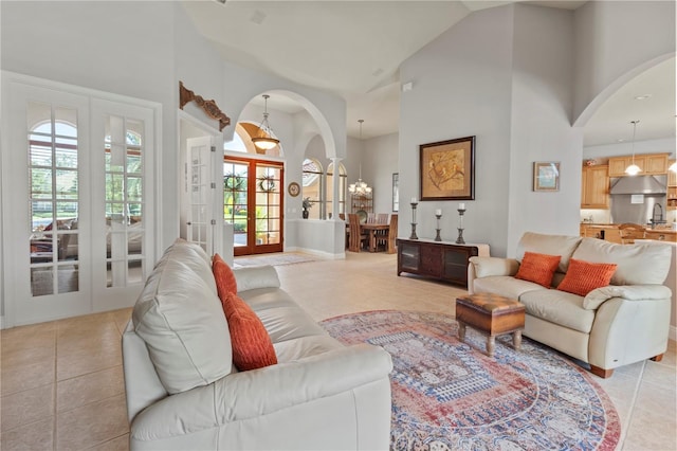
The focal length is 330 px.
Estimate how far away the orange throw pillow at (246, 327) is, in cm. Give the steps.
Edge pixels: (235, 293), (250, 370)
Real size: about 31.3 cm
Apparent size = sqrt((250 - 235)^2 + (370 - 293)^2) = 78 px
Depth = focal length * real size / apparent size = 330 * 31.3 / 78 = 132.4 cm
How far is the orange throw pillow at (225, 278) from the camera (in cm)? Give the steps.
Edge pixels: (215, 253), (226, 298)
Real size: about 30.2 cm
Apparent size = sqrt((226 - 215)^2 + (298 - 253)^2) = 46 px
Depth = focal length * real size / apparent size = 330 * 30.2 / 46 = 216.7 cm
